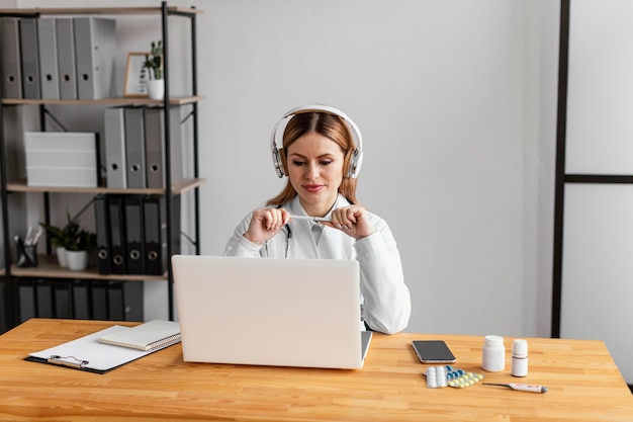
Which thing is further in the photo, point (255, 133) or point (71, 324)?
point (255, 133)

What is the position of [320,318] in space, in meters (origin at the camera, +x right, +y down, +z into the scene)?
(0.01, 0.24, 1.83)

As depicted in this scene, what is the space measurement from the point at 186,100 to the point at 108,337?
1.60 metres

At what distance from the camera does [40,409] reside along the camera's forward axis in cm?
172

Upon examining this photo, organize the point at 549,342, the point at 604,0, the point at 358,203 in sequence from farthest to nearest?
the point at 604,0 > the point at 358,203 > the point at 549,342

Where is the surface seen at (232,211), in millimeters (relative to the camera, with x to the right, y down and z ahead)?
(-396, 0, 3854)

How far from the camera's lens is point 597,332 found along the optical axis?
3545mm

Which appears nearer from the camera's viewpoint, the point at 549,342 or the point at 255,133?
the point at 549,342

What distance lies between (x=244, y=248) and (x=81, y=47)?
1.65 meters

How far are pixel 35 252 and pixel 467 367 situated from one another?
98.7 inches

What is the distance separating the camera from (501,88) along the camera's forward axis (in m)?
3.56

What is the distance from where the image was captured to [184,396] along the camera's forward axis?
5.76 ft

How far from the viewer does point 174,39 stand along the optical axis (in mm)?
3742

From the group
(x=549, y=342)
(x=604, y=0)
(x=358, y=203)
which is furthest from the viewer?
(x=604, y=0)

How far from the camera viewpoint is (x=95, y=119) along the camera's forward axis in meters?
3.87

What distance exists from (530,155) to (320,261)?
6.66 feet

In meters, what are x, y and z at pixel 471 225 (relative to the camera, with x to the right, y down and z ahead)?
(0.69, 0.06, 3.68)

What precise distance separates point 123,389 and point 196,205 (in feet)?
6.79

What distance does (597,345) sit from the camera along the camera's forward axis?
208 cm

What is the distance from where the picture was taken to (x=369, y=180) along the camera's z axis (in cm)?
371

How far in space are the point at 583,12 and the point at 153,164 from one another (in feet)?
6.23

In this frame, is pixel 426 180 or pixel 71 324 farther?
pixel 426 180

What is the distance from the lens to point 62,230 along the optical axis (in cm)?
390
